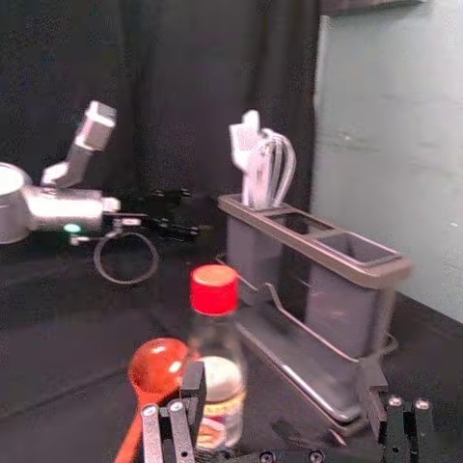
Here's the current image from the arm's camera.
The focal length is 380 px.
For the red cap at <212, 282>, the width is 0.030 m.
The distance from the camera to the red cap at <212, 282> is 0.238 m.
